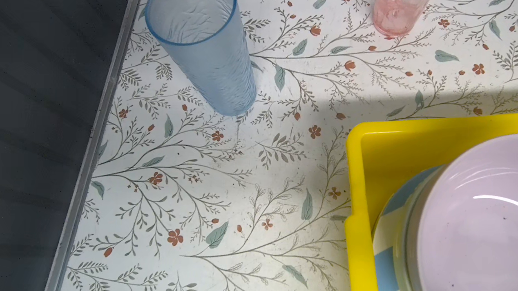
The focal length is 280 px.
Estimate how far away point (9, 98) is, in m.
0.310
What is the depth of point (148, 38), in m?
0.415
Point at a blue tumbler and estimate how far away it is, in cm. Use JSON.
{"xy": [193, 17], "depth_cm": 29.9}
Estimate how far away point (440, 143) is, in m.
0.265
